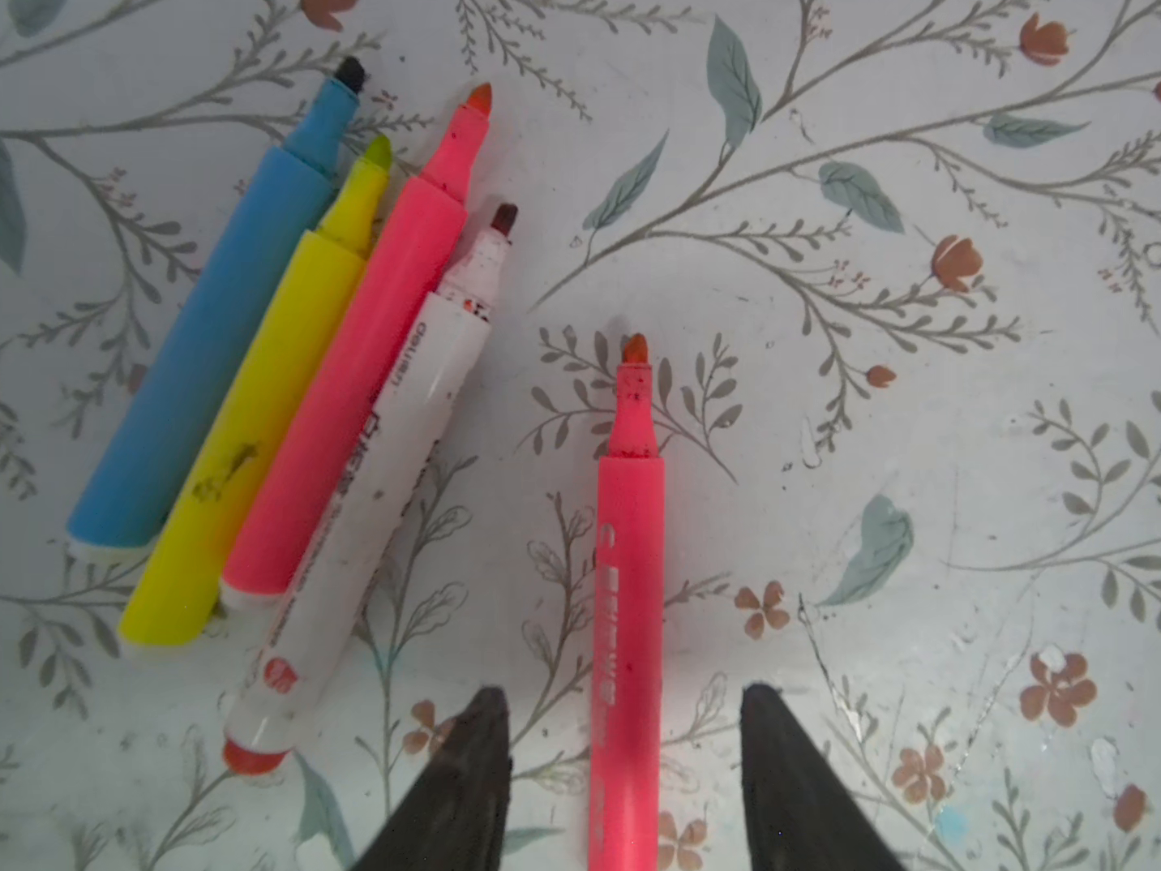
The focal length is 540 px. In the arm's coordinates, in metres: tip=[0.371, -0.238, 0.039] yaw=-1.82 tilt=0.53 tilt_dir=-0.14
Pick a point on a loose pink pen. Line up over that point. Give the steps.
Loose pink pen: at (630, 530)
Going straight down, the gripper lands at: (633, 668)
Offset right in the picture ≈ -0.001 m
Offset up in the picture ≈ 0.028 m
Picture right, in the arm's axes = (cos(yaw), sin(yaw)) = (cos(-1.82), sin(-1.82)) = (-0.247, -0.969)
Picture up, in the arm's axes = (-sin(yaw), cos(yaw)) = (0.969, -0.247)
Move = offset right × picture right + offset up × picture up = -0.001 × (-0.247, -0.969) + 0.028 × (0.969, -0.247) = (0.027, -0.006) m
Target = tip + move = (0.371, -0.238) + (0.027, -0.006) = (0.398, -0.244) m
Distance to move = √(0.027² + (-0.006)²) = 0.028 m
Lined up before moving (within 0.02 m)? 0.028 ≥ 0.02, so no
